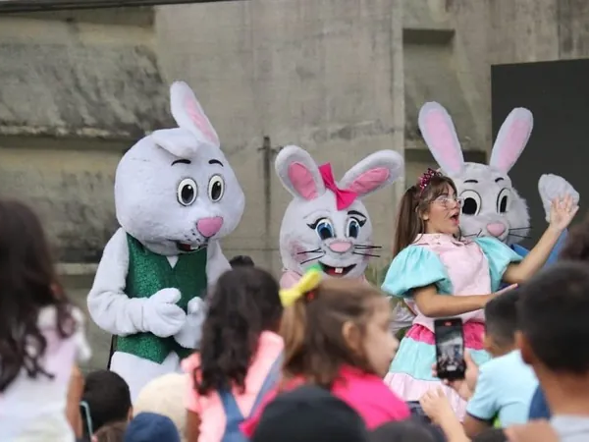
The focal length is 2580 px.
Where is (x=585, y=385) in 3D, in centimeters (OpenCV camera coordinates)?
(64, 36, 570)

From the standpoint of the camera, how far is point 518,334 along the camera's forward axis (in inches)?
233

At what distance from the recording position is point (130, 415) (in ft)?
22.9

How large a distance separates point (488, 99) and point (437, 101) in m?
0.15

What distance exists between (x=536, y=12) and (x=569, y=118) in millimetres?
757

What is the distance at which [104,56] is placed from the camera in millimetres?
7889

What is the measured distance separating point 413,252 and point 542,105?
2.78 feet

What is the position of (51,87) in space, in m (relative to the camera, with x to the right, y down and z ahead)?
(-0.73, -0.40, 7.70)

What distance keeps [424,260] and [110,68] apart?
1318 mm

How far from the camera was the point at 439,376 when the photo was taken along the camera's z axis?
7.08 metres

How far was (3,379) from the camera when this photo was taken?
6531 millimetres

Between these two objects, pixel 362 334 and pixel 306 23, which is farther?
pixel 306 23

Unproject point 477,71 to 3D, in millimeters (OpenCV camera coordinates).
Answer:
(555, -454, 7814)

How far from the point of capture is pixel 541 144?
7.81 m

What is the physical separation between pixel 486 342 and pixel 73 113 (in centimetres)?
175

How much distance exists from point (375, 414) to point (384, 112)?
6.56 ft

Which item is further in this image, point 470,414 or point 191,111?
point 191,111

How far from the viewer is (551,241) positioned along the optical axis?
6903mm

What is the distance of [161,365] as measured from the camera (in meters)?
7.45

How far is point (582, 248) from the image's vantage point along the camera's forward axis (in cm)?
604

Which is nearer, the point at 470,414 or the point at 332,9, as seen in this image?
the point at 470,414
